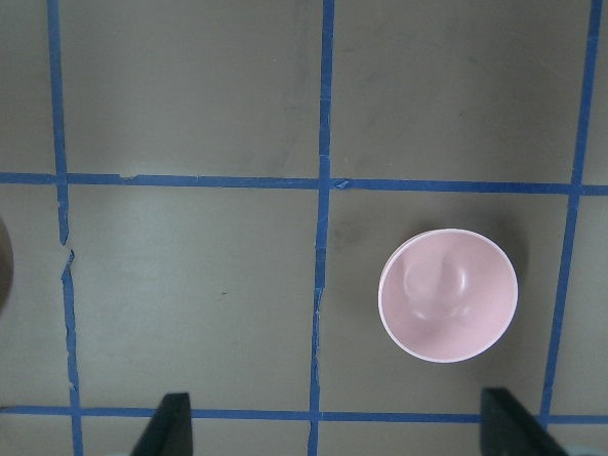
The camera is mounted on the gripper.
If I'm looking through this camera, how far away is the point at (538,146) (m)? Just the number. 0.44
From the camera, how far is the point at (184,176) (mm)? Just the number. 438
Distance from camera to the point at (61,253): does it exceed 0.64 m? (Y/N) N
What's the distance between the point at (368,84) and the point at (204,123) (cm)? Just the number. 15
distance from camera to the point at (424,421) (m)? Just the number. 0.49
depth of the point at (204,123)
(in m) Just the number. 0.43
